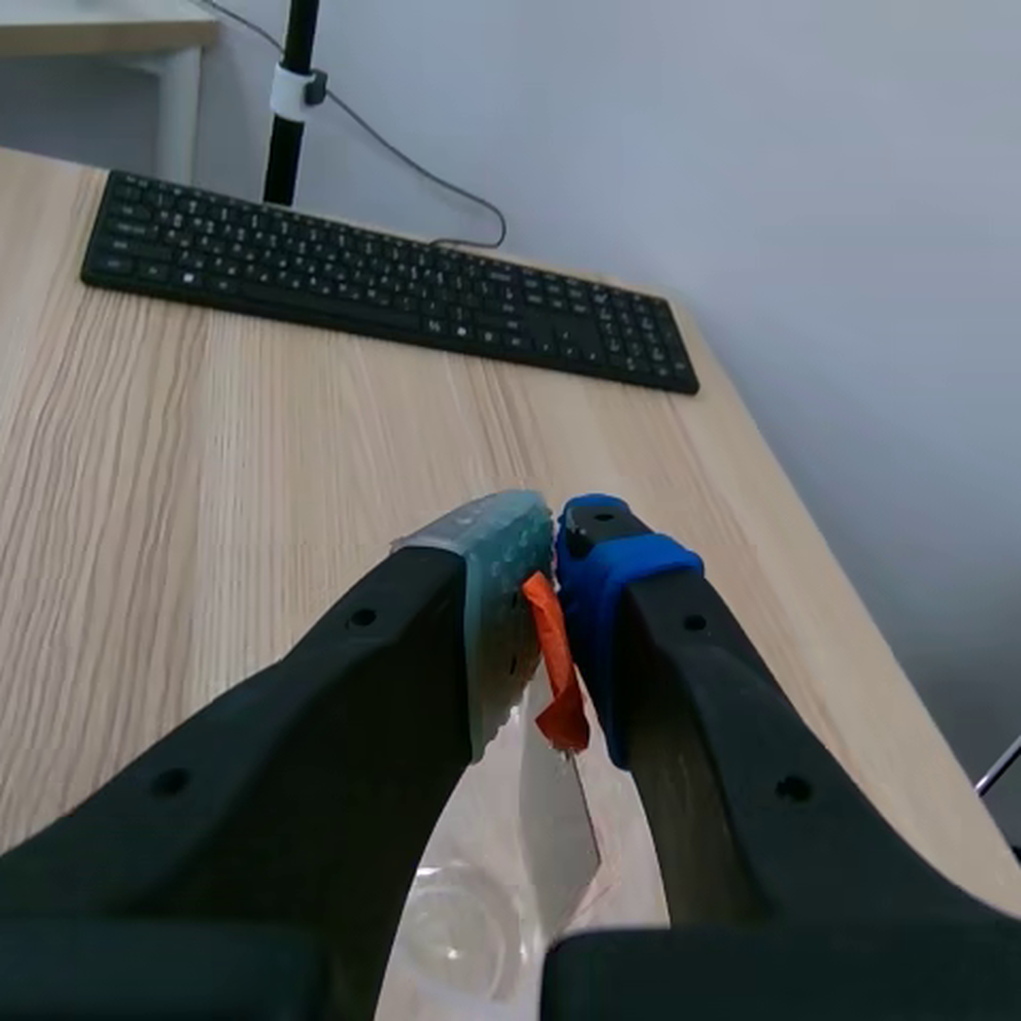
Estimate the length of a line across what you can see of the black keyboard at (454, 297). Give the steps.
True size ≈ 40.6 cm
Endpoints: (95, 226), (681, 343)
Size in pixels = √((681 − 95)² + (343 − 226)²) = 598 px
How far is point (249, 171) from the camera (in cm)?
86.8
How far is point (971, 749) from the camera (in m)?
0.894
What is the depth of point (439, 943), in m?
0.297
